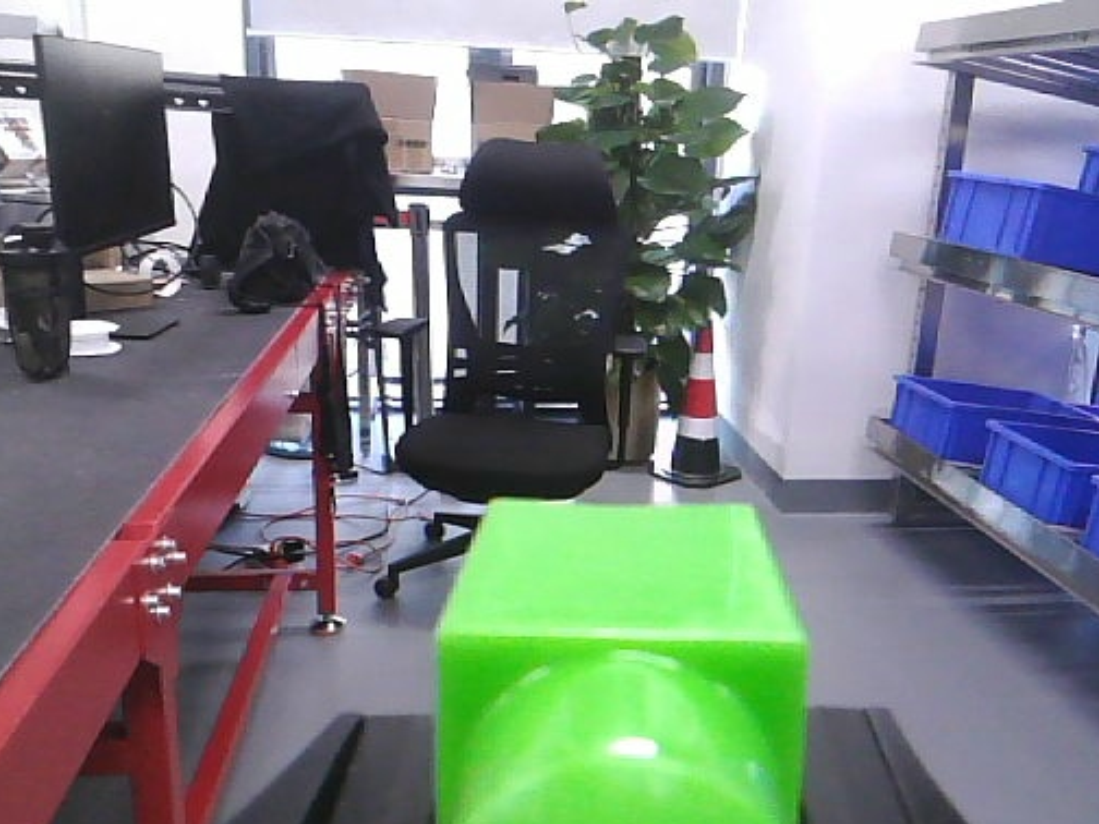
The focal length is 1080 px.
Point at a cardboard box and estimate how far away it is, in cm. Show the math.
Position in the image: (511, 110)
Edges: (474, 114), (552, 114)
Size in the image = 552 - 474 = 78 px
True size ≈ 23.8 cm
Distance = focal length · true size / size in the image = 1080 · 23.8 / 78 = 329.5 cm
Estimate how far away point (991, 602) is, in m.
2.740
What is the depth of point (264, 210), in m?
2.472
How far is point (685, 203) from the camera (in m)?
3.299
